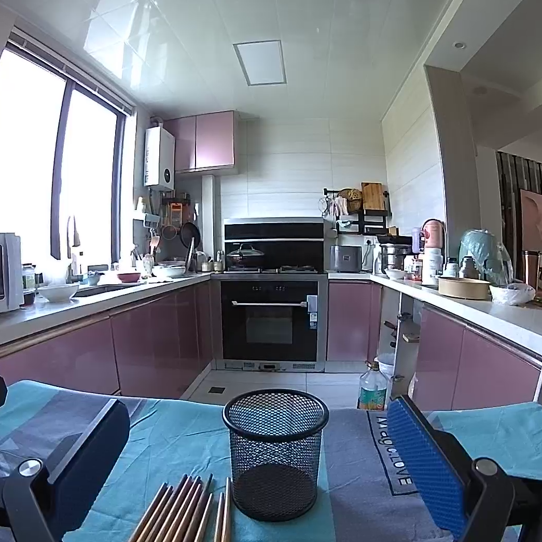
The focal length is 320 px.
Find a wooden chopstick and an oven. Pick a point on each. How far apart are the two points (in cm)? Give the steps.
Wooden chopstick: at (164, 489), depth ≈ 26.6 cm
Oven: at (273, 322), depth ≈ 242.1 cm
Offset across the image ≈ 23.8 cm
Depth offset = 242.1 - 26.6 = 215.5 cm
Total distance = √(offset across the image² + depth offset²) = √(23.8² + 215.5²) = 216.8 cm
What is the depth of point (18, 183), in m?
1.192
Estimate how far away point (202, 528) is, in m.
0.217
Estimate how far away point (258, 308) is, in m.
2.413
